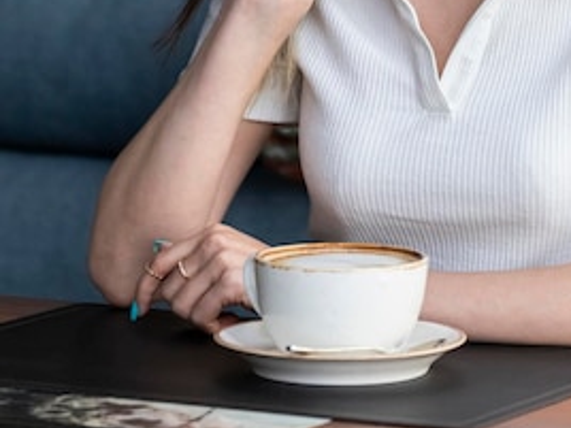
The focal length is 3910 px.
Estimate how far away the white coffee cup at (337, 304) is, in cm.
243.7
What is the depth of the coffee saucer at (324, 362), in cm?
244.7
